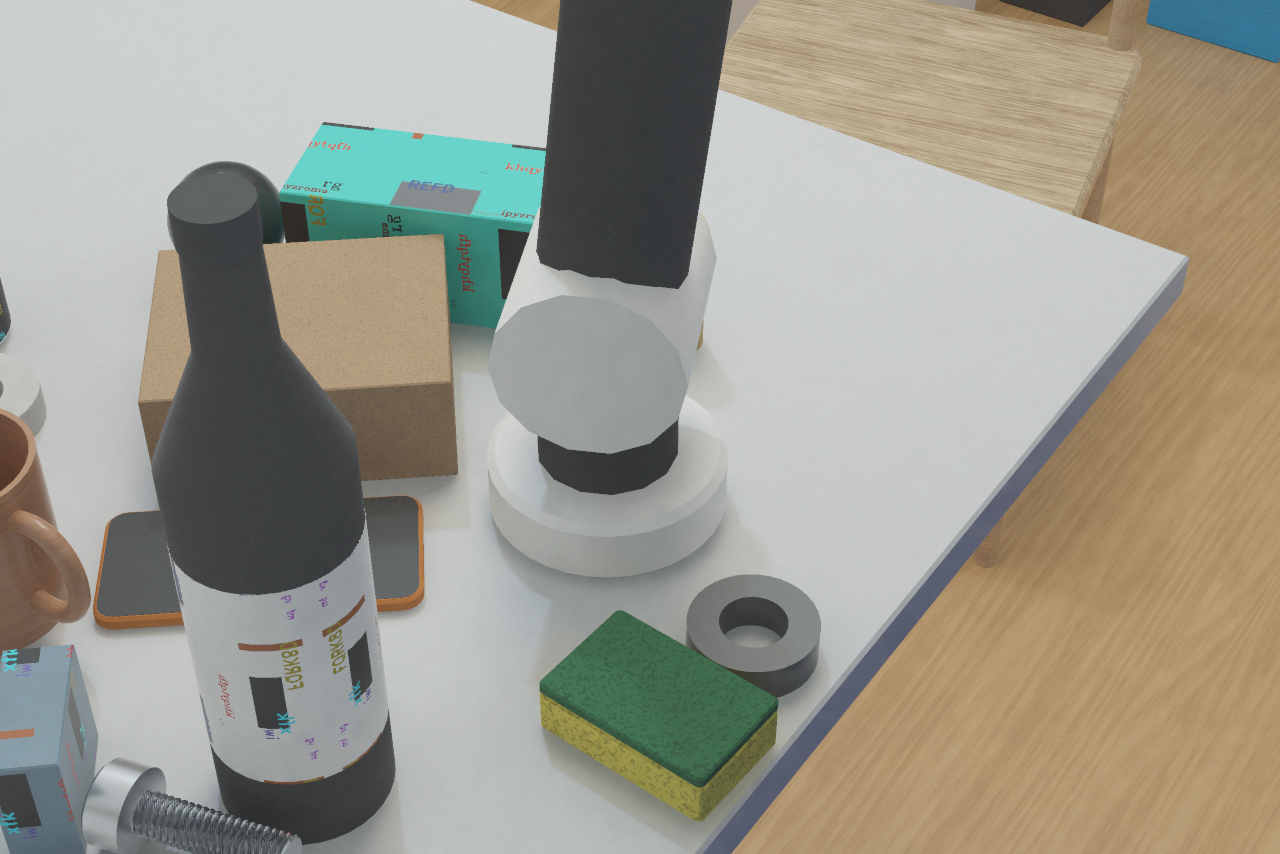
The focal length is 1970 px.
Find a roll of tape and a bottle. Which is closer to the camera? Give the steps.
Roll of tape: at (761, 610), depth ≈ 91.9 cm
Bottle: at (268, 543), depth ≈ 71.6 cm
Comparison: 71.6 < 91.9
Closer to the camera: bottle
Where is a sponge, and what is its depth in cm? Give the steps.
Pixel: (659, 714)
Endpoints: (568, 656), (750, 768)
Span in pixels = √((750 - 568)² + (768 - 656)²) = 214 px
Actual span ≈ 9.4 cm
Distance = focal length · actual span / span in pixels = 1970 · 9.4 / 214 = 86.5 cm
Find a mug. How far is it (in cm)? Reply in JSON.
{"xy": [32, 547], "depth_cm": 89.1}
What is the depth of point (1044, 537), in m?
2.267
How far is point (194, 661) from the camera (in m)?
0.783
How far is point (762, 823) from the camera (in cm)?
195.7
